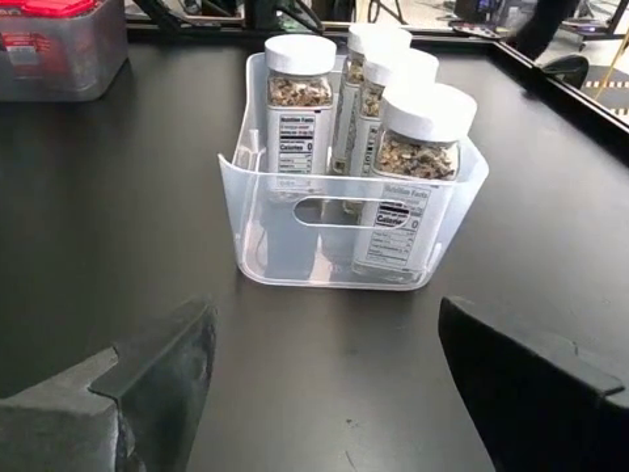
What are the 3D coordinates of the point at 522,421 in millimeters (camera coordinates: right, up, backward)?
(38, -34, -80)

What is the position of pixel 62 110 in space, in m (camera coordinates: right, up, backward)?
(-0.242, 0.120, -0.388)

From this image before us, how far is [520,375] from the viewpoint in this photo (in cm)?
8.1

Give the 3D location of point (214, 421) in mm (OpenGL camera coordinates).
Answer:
(-44, -81, -181)

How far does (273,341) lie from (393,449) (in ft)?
0.248

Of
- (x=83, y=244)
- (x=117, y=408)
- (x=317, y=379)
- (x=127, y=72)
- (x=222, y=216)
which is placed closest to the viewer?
(x=117, y=408)

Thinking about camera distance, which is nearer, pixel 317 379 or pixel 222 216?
pixel 317 379

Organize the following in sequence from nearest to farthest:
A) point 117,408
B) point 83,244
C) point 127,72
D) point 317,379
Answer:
point 117,408 → point 317,379 → point 83,244 → point 127,72

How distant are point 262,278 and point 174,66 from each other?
0.366m

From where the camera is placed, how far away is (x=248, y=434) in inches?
7.02

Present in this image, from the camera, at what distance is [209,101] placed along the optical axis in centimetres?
43.2

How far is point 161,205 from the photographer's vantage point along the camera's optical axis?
293mm

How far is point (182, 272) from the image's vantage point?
0.247m

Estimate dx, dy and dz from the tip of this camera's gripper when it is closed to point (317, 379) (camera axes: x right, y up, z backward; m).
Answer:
(-0.002, -0.049, -0.093)

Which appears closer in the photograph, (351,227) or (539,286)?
(351,227)

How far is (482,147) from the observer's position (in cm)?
41.0

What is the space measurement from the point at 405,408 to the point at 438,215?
9.9cm

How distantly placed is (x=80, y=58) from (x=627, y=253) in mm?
498

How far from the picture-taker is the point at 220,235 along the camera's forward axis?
0.275 metres

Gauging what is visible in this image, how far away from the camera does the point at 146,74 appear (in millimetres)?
475

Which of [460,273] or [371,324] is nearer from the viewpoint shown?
[371,324]

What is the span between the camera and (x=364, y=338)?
0.224 metres

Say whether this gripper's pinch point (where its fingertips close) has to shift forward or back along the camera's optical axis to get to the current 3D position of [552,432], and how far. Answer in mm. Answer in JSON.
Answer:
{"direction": "back", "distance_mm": 37}

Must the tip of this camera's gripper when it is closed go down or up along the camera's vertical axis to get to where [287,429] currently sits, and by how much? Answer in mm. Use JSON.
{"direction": "down", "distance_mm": 65}

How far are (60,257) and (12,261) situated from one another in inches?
1.08

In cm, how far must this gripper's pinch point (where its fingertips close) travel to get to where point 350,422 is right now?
10.2

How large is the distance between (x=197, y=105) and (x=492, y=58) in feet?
1.510
